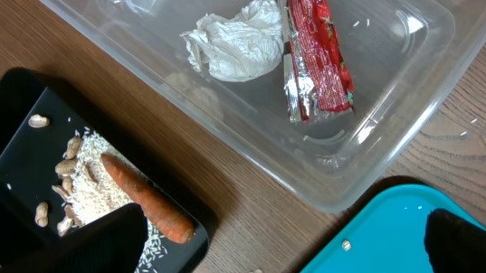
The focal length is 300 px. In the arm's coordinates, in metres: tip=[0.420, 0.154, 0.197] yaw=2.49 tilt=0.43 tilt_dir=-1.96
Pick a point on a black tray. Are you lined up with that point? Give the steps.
Black tray: pixel (33, 93)
Where the gripper would land: (309, 143)
Offset right in the picture ≈ -0.306 m
Offset up in the picture ≈ 0.048 m
Picture right, in the arm's axes = (cos(yaw), sin(yaw)) = (cos(2.49), sin(2.49)) = (-0.795, 0.606)
Picture up, in the arm's axes = (-sin(yaw), cos(yaw)) = (-0.606, -0.795)
Move = offset right × picture right + offset up × picture up = -0.306 × (-0.795, 0.606) + 0.048 × (-0.606, -0.795) = (0.214, -0.224) m
New position = tip + move = (0.420, 0.154) + (0.214, -0.224) = (0.634, -0.070) m
Distance to move = √(0.214² + (-0.224)²) = 0.310 m
Lined up (within 0.02 m)? 0.310 ≥ 0.02, so no
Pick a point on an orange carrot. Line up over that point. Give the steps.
Orange carrot: pixel (172, 222)
Where the gripper would land: (309, 143)
Offset right in the picture ≈ -0.132 m
Offset up in the picture ≈ -0.079 m
Picture right, in the arm's axes = (cos(yaw), sin(yaw)) = (cos(2.49), sin(2.49)) = (-0.795, 0.606)
Picture up, in the arm's axes = (-sin(yaw), cos(yaw)) = (-0.606, -0.795)
Move = offset right × picture right + offset up × picture up = -0.132 × (-0.795, 0.606) + (-0.079) × (-0.606, -0.795) = (0.153, -0.017) m
New position = tip + move = (0.420, 0.154) + (0.153, -0.017) = (0.573, 0.137) m
Distance to move = √(0.153² + (-0.017)²) = 0.154 m
Already lined up (within 0.02 m)? 0.154 ≥ 0.02, so no
